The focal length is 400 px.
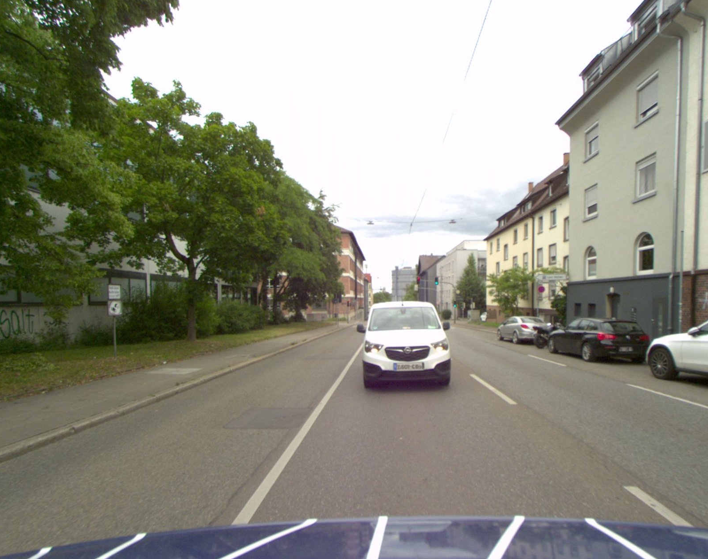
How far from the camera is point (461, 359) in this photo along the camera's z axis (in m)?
13.5

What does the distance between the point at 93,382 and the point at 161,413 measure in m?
3.11

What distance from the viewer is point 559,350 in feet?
46.0

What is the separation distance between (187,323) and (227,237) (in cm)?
376

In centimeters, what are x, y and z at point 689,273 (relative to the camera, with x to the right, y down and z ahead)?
(1155, -19, 1308)

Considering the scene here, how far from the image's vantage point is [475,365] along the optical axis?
11703 mm

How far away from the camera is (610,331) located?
12.4 metres

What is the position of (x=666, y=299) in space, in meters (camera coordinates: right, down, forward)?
(11.67, 0.74, 14.19)

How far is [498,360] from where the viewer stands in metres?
13.1

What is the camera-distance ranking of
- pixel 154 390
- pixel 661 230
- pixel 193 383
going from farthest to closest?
pixel 661 230
pixel 193 383
pixel 154 390

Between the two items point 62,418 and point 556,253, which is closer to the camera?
point 62,418

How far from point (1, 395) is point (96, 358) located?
16.6 ft

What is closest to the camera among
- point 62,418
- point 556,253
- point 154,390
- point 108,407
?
point 62,418

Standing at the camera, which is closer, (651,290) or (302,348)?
(651,290)

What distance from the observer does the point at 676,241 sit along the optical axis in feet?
45.3

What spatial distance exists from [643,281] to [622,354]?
6.69 metres

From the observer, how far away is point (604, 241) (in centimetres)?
1892

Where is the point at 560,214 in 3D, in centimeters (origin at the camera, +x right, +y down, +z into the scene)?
(1616, -500, 3089)

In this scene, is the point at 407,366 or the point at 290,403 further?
the point at 407,366

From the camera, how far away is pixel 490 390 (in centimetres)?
791

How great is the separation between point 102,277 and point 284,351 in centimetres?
849

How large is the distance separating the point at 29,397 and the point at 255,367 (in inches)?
234

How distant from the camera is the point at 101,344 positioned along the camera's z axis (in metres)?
17.0
